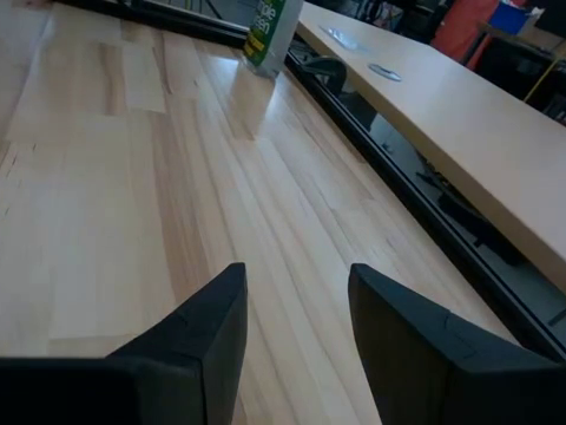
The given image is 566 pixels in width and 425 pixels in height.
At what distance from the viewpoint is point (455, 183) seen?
506mm

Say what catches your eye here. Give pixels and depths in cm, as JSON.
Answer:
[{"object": "yellow-green spray bottle", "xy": [268, 34], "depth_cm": 59.2}]

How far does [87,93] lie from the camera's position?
38.1 centimetres

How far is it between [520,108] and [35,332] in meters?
1.248

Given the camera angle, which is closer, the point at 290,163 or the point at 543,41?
the point at 290,163

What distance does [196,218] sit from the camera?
29.3 centimetres

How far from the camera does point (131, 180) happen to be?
301 millimetres

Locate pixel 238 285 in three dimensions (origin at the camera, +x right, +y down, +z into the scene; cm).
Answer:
(-1.0, 1.7, 8.8)

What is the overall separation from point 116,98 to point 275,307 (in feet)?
0.954

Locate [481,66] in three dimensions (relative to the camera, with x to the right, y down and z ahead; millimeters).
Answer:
(1920, -1413, 3823)

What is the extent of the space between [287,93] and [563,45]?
3.069m

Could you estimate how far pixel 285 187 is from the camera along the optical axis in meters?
0.379

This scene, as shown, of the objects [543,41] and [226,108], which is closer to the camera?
[226,108]

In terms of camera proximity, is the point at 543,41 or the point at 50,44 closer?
the point at 50,44

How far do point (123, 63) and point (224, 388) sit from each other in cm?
49.6

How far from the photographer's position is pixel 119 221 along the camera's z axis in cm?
26.0

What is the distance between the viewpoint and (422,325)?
70mm

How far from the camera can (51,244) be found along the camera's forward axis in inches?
8.81
